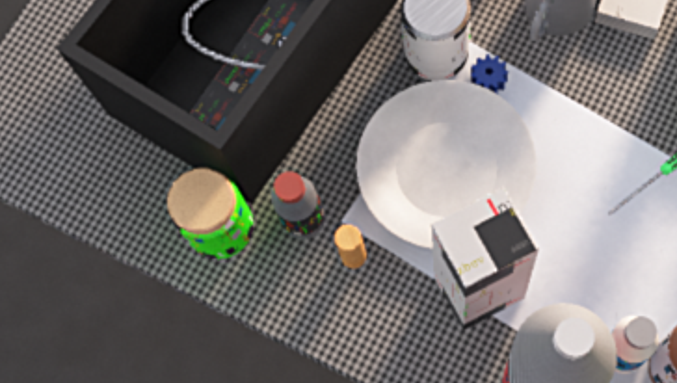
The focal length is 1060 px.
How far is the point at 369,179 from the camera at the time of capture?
117.0cm

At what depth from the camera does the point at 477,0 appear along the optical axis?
1.25 meters

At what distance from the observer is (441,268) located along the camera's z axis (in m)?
1.04

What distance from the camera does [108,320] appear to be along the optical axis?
1862 mm

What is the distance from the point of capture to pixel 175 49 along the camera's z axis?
4.147ft

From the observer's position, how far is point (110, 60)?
116.0 cm
